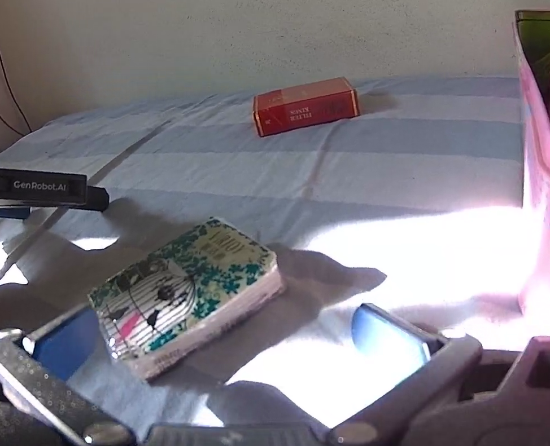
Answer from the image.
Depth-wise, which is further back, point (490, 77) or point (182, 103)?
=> point (182, 103)
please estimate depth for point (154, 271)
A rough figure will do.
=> around 17 centimetres
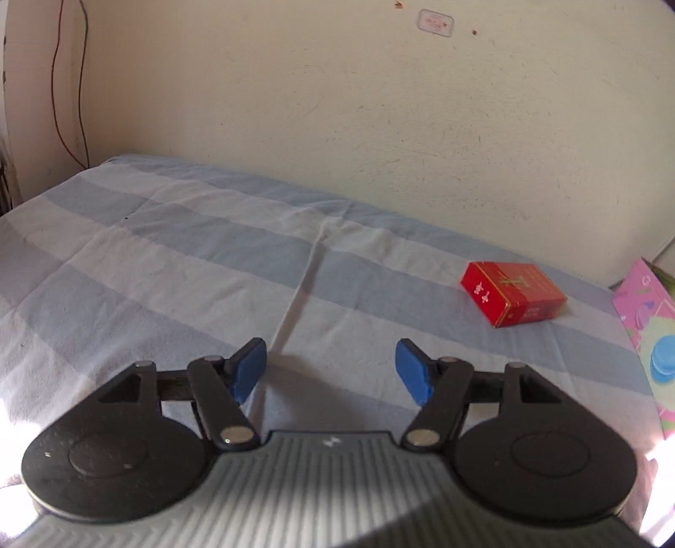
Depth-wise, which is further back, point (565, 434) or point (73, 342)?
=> point (73, 342)
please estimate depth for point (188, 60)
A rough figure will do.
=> around 32 centimetres
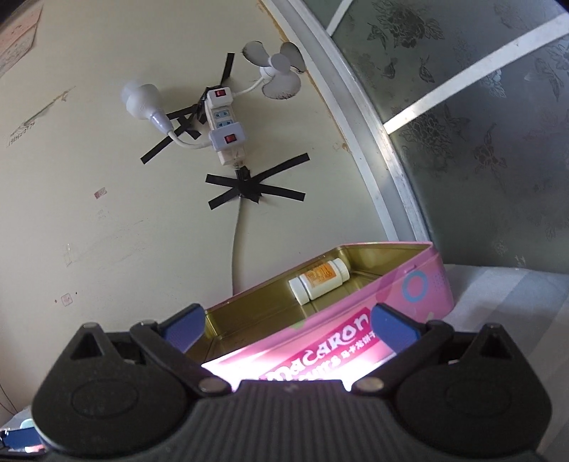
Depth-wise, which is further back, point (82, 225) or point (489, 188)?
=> point (82, 225)
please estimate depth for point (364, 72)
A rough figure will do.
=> around 49 centimetres
